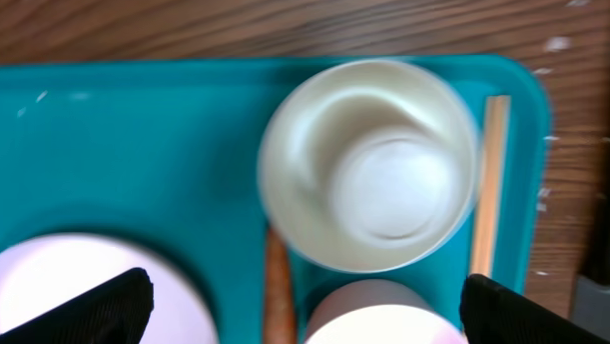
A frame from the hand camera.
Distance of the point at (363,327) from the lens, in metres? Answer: Its depth is about 0.201 metres.
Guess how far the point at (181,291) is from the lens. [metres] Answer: That's 0.240 metres.
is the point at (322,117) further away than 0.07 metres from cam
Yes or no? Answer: yes
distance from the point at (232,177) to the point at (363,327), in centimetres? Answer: I get 13.0 centimetres.
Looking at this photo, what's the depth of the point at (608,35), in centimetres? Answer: Maybe 20.0 centimetres.
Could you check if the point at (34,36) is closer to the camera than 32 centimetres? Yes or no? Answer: yes
